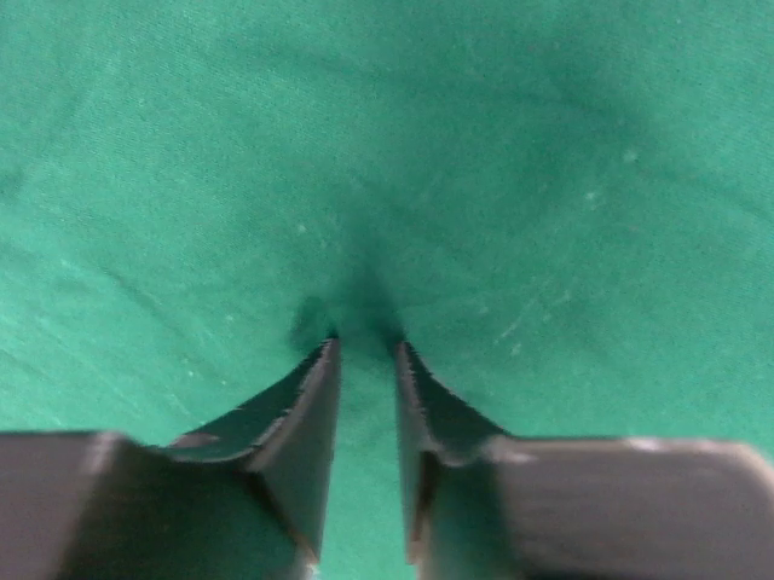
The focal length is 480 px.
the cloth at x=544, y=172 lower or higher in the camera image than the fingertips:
higher
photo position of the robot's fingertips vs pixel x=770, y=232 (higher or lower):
lower
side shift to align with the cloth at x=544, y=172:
right 4.4 cm
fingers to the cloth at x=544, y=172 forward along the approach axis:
1.6 cm
